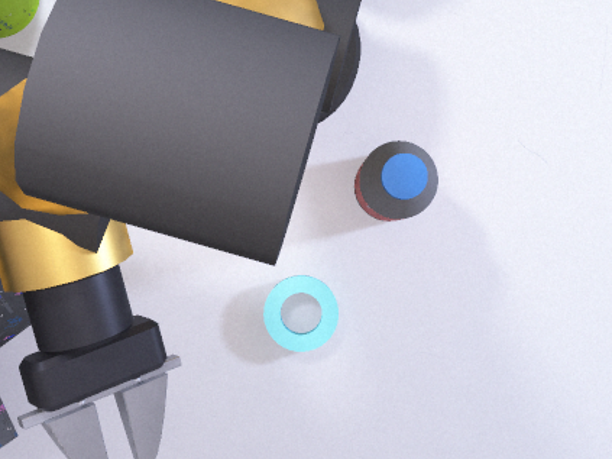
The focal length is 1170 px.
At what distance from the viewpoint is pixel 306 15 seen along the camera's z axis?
659mm

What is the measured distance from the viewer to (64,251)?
617 mm

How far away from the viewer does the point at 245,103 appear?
422 mm

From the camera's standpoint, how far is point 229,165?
0.424 metres

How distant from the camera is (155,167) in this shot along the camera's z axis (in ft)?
1.404

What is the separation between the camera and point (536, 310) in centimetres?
91.3

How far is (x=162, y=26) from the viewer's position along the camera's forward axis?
43.0 centimetres

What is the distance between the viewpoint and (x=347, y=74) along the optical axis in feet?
2.886
